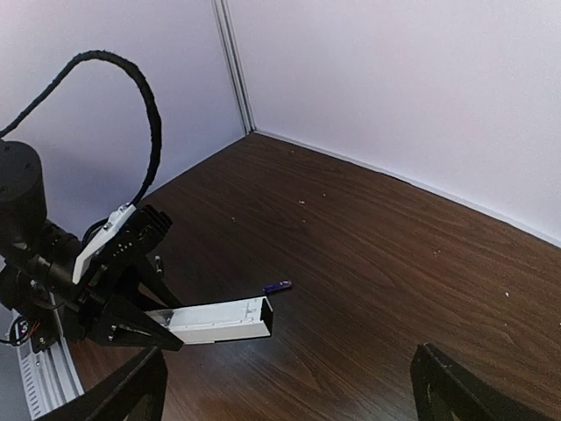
Quick one: is the remote control leftward of the tool tip? (yes/no)
Yes.
What's the range from the camera to the remote control?
0.227 meters.
